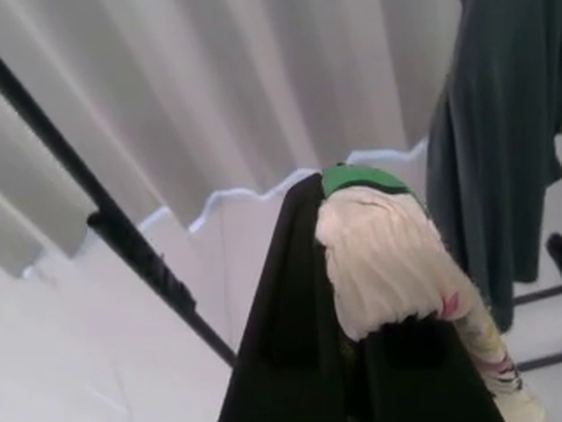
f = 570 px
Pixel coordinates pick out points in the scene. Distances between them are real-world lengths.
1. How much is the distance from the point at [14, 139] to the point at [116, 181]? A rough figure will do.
roughly 0.3 metres
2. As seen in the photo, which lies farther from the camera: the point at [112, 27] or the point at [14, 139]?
the point at [14, 139]
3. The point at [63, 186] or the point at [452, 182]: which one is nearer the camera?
the point at [452, 182]
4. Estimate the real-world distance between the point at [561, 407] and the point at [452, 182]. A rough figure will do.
roughly 0.8 metres
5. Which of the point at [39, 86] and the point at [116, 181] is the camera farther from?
the point at [116, 181]
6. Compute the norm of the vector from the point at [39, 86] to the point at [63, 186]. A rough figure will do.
roughly 0.4 metres
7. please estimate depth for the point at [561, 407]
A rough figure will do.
roughly 1.1 metres
